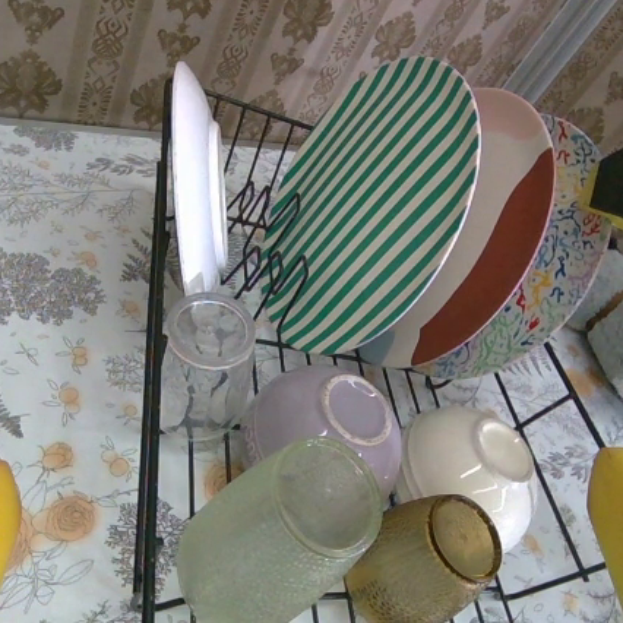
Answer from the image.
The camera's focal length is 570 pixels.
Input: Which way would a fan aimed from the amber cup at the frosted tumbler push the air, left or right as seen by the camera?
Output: left
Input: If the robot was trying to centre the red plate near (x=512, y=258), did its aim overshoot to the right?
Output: no
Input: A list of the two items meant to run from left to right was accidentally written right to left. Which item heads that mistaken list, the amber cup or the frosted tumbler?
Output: the amber cup
